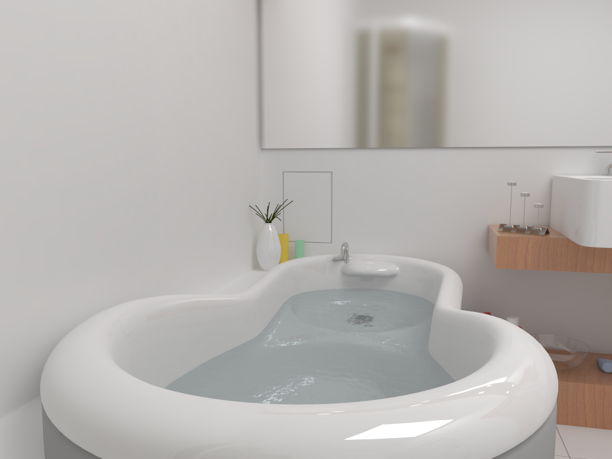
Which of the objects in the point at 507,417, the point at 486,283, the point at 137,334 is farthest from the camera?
the point at 486,283

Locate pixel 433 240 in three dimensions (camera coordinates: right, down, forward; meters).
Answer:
(0.57, 0.05, 2.37)

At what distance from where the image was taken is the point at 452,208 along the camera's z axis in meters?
2.33

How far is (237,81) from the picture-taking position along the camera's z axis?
219 centimetres

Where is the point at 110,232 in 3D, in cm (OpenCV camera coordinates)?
(-50, 1, 137)

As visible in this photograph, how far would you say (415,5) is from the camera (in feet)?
7.41

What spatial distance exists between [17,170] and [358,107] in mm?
1601

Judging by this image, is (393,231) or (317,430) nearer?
(317,430)

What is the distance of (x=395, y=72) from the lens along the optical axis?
2.31 meters

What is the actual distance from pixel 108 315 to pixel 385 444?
2.37 feet

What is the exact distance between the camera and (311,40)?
2.38m

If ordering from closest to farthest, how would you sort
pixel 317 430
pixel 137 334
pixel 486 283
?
pixel 317 430 → pixel 137 334 → pixel 486 283

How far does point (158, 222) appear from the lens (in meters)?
1.60

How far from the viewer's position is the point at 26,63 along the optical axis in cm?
107

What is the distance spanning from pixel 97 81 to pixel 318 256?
128 cm

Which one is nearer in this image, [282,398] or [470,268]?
[282,398]

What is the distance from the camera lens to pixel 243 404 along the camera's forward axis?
2.41ft

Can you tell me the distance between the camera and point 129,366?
3.79 ft

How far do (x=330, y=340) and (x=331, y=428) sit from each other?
98cm

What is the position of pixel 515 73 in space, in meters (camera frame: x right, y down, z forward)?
(0.87, -0.65, 2.20)

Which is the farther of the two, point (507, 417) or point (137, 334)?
point (137, 334)

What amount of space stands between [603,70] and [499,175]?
0.56 m

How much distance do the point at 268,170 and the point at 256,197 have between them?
0.16m
